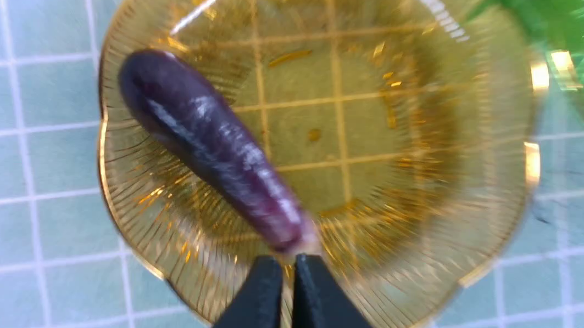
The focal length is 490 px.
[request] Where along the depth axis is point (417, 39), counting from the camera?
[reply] 12.0 inches.
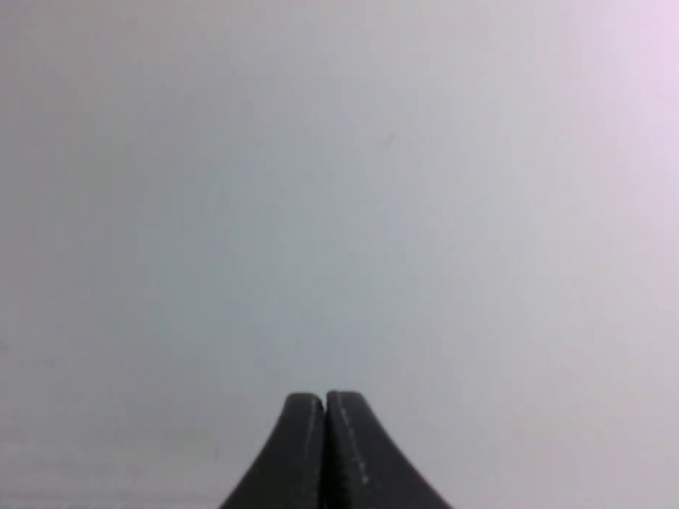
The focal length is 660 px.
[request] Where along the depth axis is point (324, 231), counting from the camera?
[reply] 26.4 inches.
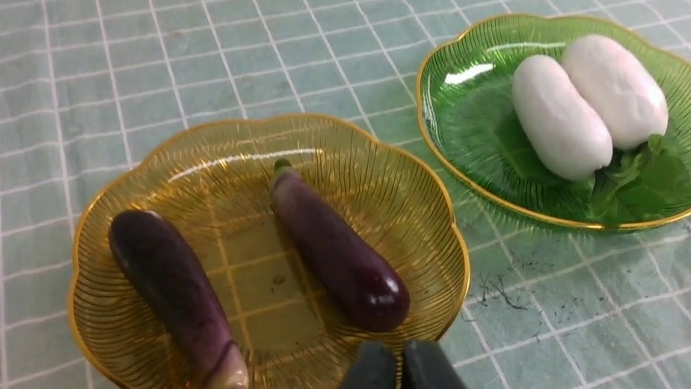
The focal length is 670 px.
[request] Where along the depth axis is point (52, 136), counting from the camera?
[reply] 21.7 inches.
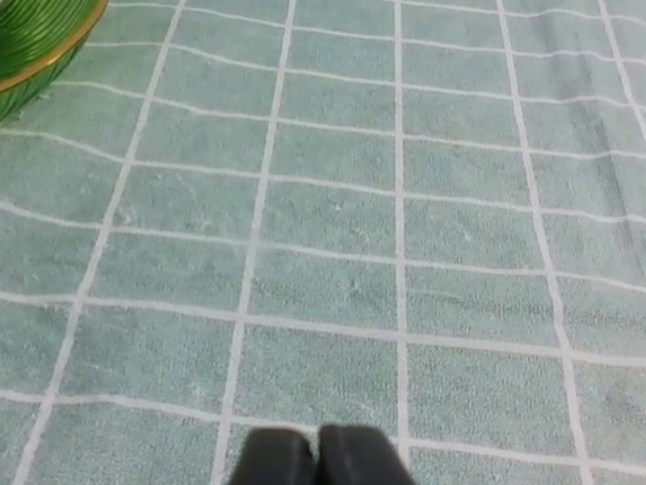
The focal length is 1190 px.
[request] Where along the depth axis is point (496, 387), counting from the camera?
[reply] 13.4 inches.
